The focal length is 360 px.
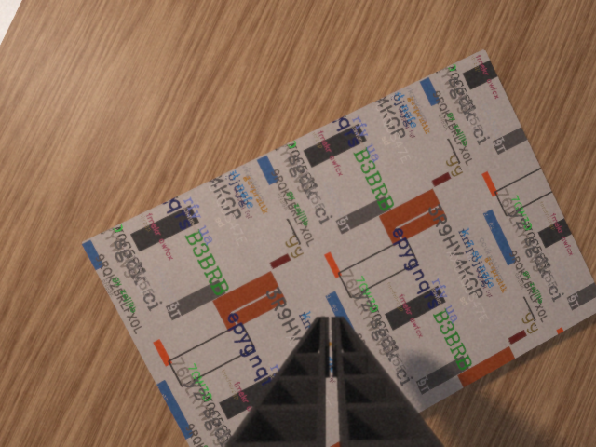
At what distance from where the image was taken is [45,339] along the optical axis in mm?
202

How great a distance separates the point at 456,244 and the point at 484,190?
3.3 centimetres

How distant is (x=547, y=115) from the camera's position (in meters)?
0.204

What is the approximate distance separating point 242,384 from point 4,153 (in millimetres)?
172

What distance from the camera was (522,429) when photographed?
20.4 cm

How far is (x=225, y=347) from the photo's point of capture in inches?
7.45

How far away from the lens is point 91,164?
0.662 feet

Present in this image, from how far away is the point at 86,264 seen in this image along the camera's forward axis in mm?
202

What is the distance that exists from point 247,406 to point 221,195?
0.109m

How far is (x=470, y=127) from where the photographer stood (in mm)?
190

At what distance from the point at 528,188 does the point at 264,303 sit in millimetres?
156

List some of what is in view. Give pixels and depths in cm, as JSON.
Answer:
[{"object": "book", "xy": [361, 242], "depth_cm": 19.0}]

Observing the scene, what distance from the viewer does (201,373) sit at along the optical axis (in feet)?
0.620

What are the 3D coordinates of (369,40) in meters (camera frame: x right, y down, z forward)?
(0.041, -0.103, 0.203)

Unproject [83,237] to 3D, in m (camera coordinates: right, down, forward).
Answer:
(-0.113, 0.007, 0.202)
